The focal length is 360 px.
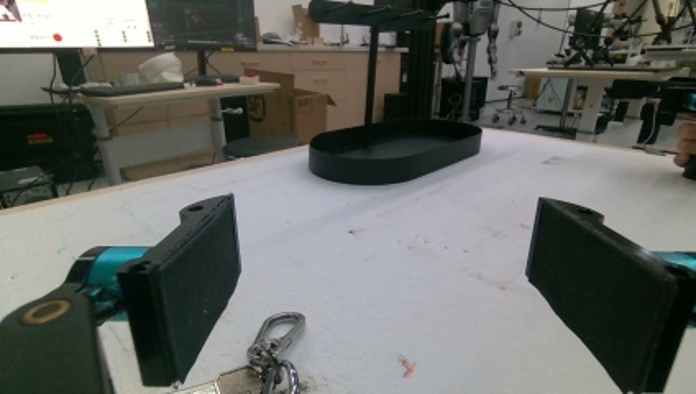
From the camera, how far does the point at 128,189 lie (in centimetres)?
38.5

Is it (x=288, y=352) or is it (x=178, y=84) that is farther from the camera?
(x=178, y=84)

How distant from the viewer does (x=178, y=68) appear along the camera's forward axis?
1.643 metres

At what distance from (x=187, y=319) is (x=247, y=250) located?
201 millimetres

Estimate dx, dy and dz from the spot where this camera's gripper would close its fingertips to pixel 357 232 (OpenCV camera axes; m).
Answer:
(-0.002, 0.021, 0.177)

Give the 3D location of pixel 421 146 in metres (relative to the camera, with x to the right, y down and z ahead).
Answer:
(0.114, -0.079, 0.558)

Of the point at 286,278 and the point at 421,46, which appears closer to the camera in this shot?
the point at 286,278

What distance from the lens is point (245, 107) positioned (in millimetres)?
2367

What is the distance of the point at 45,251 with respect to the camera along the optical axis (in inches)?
10.28

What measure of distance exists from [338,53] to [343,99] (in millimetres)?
383

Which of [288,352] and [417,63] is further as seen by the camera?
[417,63]

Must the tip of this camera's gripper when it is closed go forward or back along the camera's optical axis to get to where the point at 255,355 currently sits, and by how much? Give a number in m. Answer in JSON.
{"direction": "forward", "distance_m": 0.051}

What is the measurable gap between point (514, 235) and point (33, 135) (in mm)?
2536

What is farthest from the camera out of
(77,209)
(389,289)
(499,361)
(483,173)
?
(483,173)

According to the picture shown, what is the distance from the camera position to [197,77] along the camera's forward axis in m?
1.668

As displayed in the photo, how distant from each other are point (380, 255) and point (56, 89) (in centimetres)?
160.8

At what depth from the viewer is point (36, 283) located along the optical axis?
0.225 metres

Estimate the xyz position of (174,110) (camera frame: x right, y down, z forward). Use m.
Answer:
(-0.981, -0.489, 2.008)

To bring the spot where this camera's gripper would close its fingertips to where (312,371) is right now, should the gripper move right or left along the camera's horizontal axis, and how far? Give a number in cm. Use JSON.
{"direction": "left", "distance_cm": 2.6}

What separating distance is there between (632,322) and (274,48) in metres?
2.817

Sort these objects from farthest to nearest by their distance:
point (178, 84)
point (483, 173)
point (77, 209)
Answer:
point (178, 84)
point (483, 173)
point (77, 209)

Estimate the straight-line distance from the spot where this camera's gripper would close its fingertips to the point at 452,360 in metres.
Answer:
0.098

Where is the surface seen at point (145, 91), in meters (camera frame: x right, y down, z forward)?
(-0.782, -0.409, 1.364)

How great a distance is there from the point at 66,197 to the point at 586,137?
2320 millimetres

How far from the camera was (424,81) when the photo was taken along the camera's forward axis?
2.357m

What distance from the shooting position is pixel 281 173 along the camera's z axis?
17.18 inches

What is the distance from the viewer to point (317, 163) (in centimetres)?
41.4
